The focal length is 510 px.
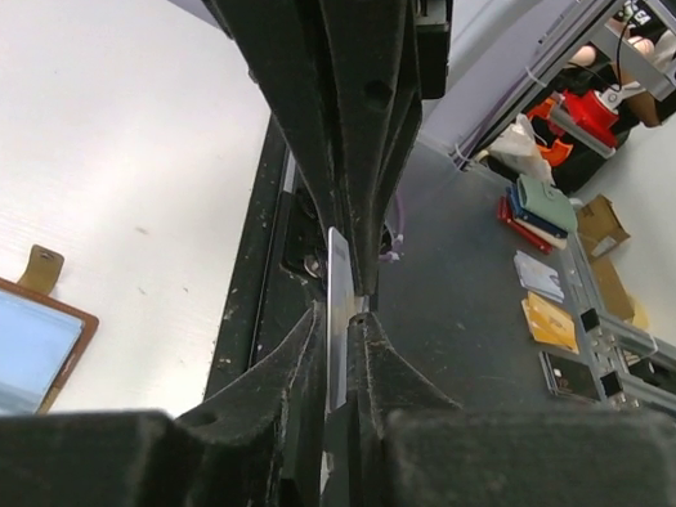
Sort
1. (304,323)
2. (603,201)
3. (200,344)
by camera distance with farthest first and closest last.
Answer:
(603,201), (200,344), (304,323)

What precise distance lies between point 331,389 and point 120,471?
11.5cm

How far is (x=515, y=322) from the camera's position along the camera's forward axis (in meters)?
0.67

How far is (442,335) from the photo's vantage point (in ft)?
1.89

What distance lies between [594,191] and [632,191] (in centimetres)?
27.4

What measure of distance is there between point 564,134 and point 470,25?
108.3cm

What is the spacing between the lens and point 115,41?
57.9cm

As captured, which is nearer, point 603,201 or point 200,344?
point 200,344

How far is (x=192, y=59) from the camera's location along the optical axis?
0.64 m

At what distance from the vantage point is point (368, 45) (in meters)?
0.13

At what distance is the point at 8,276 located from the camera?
371 millimetres

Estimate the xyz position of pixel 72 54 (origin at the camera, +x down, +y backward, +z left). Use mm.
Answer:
(-205, -533, 273)

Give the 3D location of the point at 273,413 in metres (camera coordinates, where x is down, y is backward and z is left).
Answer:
(0.024, -0.075, 0.010)

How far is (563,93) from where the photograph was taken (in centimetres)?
129.7

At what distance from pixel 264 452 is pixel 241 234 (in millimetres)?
460

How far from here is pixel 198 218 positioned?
0.49 meters

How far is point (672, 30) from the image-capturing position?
537 millimetres

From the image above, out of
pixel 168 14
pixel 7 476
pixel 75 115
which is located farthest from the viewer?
pixel 168 14

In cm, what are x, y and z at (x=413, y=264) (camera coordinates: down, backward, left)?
(1.4, -62.6, -9.5)

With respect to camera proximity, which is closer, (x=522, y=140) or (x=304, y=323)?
(x=304, y=323)

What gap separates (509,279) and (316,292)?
1.123 ft

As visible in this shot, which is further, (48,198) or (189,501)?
(48,198)

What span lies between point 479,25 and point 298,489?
0.42 metres
